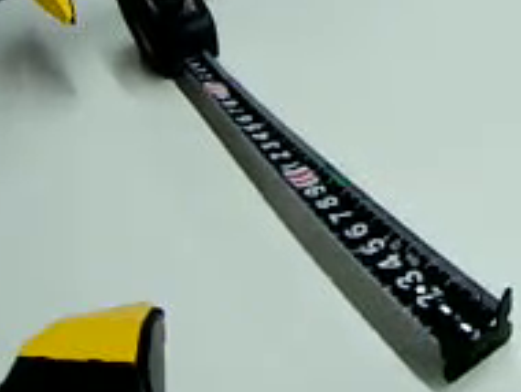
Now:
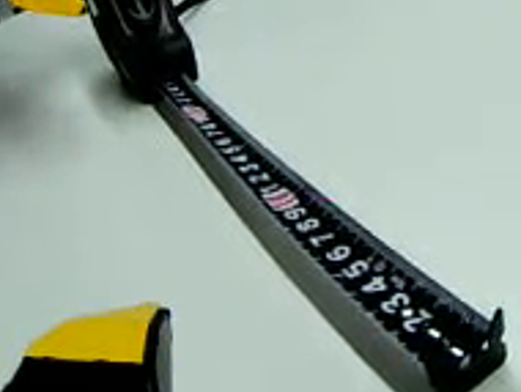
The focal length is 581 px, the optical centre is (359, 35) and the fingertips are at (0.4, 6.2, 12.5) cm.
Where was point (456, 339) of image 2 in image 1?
[466, 316]
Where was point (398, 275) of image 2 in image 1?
[413, 253]
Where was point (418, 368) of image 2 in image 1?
[429, 342]
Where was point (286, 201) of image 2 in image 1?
[306, 179]
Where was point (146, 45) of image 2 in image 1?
[169, 22]
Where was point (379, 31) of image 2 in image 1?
[397, 17]
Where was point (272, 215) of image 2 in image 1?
[293, 191]
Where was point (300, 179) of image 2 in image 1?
[320, 158]
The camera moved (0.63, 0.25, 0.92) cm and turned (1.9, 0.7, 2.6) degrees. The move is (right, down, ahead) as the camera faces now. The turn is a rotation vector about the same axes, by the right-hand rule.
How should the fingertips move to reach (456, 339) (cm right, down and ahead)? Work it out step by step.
Same point in image 1: (466, 316)
Lens distortion: too large to triangulate
Estimated depth: about 13.2 cm
Right of the camera: about 2.5 cm
Down from the camera: about 7.7 cm
Offset = (right, down, depth) - fingertips = (2.5, 7.7, 13.2) - (0.4, 6.2, 12.5) = (2.1, 1.5, 0.7) cm
If I closed now, would that point be between the fingertips? maybe
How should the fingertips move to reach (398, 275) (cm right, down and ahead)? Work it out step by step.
Same point in image 1: (413, 253)
Lens distortion: large, but it mostly cancels out here
Without the rotation = (413, 253) rotated by (-1.9, -0.7, -2.6) degrees = (417, 272)
Parallax in x = 417 - 398 = 19 px
Pixels from centre = 417 - 359 = 58 px
Depth = (focal length * move right - pixels from centre * move ahead) / parallax = (581 * 0.63 - 58 * 0.92) / 19 = (366.03 - 53.36) / 19 = 312.67 / 19 = 16.5 cm
Right of the camera: about 1.2 cm
Down from the camera: about 7.3 cm
Offset = (right, down, depth) - fingertips = (1.2, 7.3, 16.5) - (0.4, 6.2, 12.5) = (0.8, 1.1, 4.0) cm
If I closed now, would that point be between the fingertips? no
